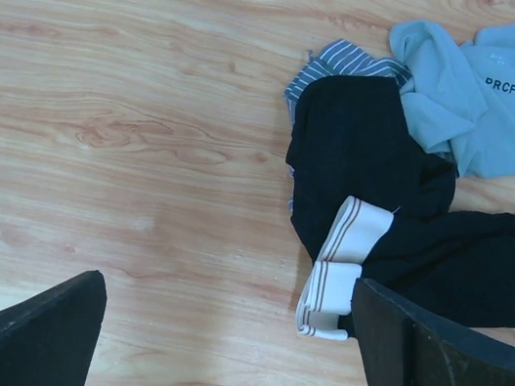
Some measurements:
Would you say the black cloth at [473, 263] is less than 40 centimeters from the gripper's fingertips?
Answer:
Yes
